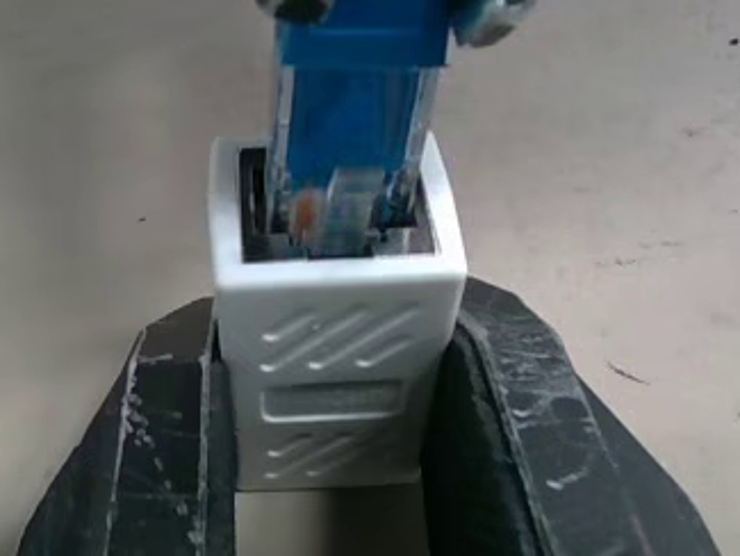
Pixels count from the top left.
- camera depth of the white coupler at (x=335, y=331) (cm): 8.0
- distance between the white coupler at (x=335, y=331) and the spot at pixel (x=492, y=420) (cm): 1.5
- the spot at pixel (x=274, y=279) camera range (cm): 7.6
